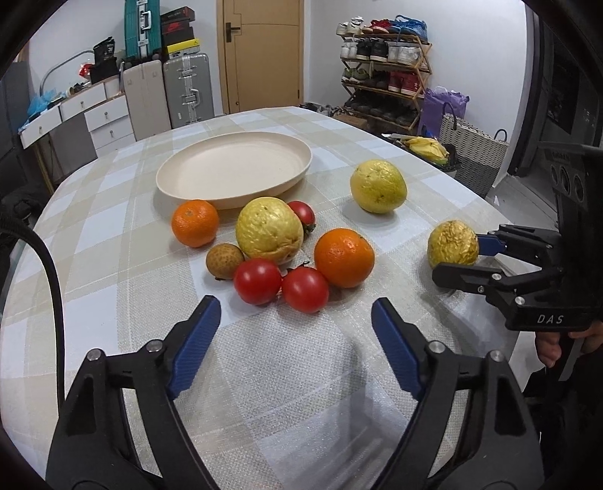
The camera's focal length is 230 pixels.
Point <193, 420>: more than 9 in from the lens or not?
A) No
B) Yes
A
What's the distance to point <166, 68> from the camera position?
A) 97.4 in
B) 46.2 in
B
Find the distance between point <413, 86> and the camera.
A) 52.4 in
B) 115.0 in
A
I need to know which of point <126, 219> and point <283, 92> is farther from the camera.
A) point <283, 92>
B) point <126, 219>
A
